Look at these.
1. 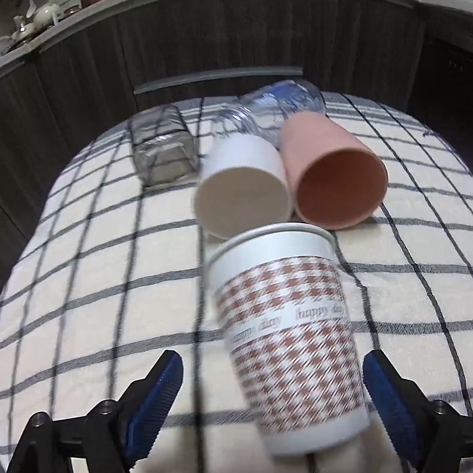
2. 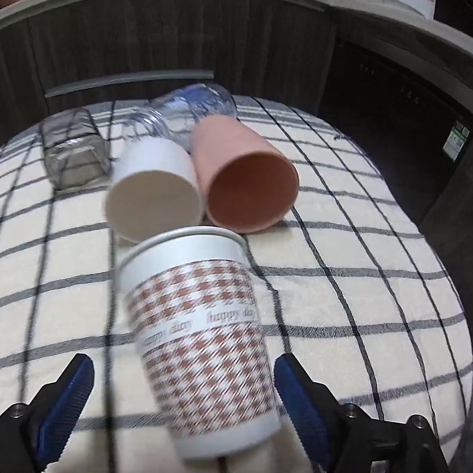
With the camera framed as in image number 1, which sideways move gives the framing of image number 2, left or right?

Right

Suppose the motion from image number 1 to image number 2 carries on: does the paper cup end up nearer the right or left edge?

Left

